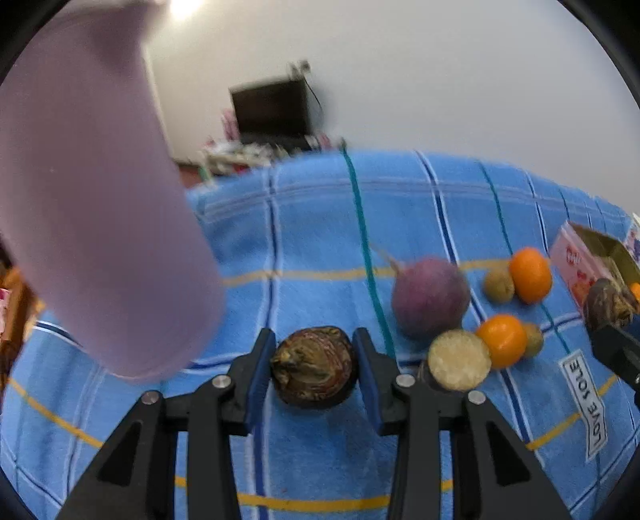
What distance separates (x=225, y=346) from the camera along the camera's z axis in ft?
0.510

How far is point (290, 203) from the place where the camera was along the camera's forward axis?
21.8cm

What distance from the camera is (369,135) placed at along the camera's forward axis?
4.265 ft

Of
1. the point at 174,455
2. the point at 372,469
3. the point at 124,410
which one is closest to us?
the point at 174,455

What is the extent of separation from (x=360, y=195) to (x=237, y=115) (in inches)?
79.73

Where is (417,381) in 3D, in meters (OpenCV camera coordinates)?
(0.037, 0.038, 0.074)

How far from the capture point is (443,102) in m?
0.894

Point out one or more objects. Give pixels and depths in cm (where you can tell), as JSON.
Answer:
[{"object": "blue checked cloth", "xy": [321, 223], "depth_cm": 21.3}, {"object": "tall lilac cup", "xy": [88, 200]}, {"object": "purple round fruit", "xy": [429, 302], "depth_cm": 12.3}, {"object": "dark brown mangosteen", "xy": [313, 367], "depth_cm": 9.6}]

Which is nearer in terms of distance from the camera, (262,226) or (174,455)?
(174,455)

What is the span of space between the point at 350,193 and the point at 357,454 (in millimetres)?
202

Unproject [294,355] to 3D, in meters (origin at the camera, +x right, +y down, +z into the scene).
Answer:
(-0.008, 0.034, 0.100)

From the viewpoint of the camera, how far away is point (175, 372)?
0.473 feet

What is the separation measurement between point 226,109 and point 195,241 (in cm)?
249.2

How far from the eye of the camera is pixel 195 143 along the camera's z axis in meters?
2.613

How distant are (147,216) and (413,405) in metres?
0.146

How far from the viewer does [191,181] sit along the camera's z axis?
2.775m

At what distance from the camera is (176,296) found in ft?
0.442

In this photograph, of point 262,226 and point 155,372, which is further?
point 262,226
